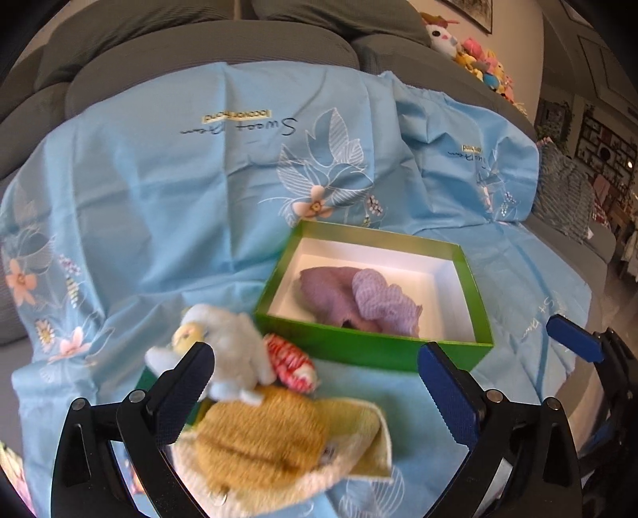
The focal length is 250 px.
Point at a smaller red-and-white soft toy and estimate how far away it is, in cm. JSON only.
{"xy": [291, 367], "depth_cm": 22.8}
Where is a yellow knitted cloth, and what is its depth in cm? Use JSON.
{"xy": [275, 442], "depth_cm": 16.0}
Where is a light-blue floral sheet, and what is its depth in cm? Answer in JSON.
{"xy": [160, 199], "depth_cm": 29.0}
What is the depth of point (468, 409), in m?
0.061
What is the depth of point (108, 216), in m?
0.262
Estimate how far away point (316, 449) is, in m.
0.161
